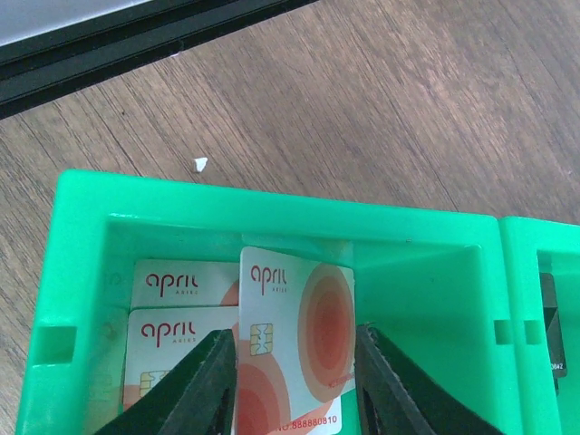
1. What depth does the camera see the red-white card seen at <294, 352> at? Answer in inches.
In camera coordinates, the red-white card seen at <294, 352> has a depth of 4.8 inches.
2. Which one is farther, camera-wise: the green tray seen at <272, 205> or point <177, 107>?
Between the green tray seen at <272, 205> and point <177, 107>, the one lying at greater depth is point <177, 107>.
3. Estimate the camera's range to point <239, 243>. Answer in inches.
Point <239, 243> sits 3.9 inches from the camera.
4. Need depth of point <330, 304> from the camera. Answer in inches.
As far as I can tell, point <330, 304> is 5.4 inches from the camera.
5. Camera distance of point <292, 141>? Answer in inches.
The depth of point <292, 141> is 7.1 inches.
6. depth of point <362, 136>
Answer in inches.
The camera's distance to point <362, 136> comes out to 7.7 inches.
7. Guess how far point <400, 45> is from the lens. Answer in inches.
From where the picture was taken, point <400, 45> is about 8.6 inches away.
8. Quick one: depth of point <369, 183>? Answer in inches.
Point <369, 183> is at a depth of 7.5 inches.
